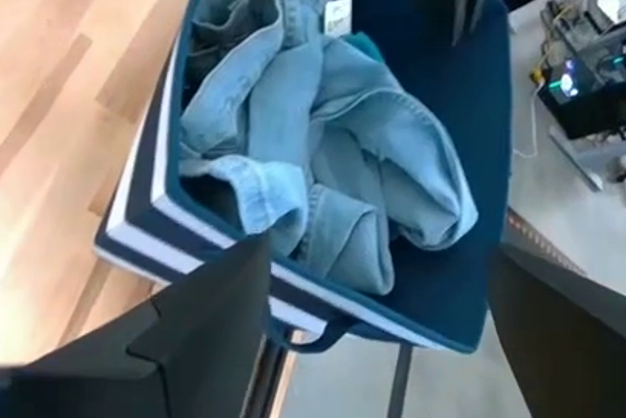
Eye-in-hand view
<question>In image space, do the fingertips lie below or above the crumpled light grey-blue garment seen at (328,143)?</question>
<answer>below</answer>
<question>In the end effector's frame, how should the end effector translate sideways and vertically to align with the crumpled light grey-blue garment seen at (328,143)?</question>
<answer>left by 9 mm; down by 61 mm</answer>
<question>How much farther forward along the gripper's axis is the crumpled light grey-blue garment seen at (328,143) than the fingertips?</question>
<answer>330 mm</answer>
